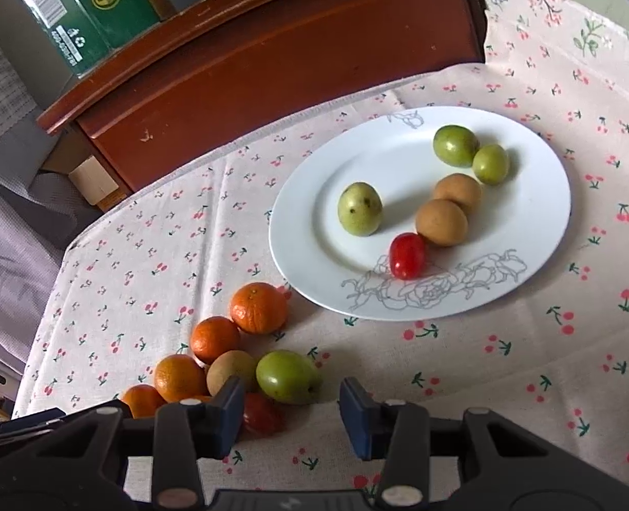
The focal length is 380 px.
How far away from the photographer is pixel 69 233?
0.543 m

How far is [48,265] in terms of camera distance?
507 millimetres

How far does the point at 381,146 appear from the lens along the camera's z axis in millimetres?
298

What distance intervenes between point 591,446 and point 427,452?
0.353 ft

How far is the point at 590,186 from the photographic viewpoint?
0.202m

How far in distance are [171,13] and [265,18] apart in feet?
0.303

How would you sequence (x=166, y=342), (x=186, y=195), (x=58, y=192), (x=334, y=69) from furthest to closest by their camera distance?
(x=58, y=192) → (x=186, y=195) → (x=334, y=69) → (x=166, y=342)

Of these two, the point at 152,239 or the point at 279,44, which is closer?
the point at 279,44

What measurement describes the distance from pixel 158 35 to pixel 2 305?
53.3 cm

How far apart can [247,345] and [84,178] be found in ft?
1.549

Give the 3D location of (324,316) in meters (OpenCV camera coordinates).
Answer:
(0.006, 0.034, 0.216)

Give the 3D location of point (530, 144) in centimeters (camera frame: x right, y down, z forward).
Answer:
(15.0, -8.0, 22.7)

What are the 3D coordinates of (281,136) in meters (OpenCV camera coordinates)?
(-0.033, -0.124, 0.385)

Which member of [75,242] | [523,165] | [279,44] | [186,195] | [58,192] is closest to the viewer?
[523,165]

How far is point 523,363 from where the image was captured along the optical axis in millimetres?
151

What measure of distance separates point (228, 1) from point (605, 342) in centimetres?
36.4

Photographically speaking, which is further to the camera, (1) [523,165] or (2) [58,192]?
(2) [58,192]

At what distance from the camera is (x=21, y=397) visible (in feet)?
0.907

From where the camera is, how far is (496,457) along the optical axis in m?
0.062

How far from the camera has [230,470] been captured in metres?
0.168

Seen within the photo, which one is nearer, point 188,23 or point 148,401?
point 148,401

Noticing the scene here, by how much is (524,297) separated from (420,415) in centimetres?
12.1

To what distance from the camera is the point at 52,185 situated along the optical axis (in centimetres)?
50.1
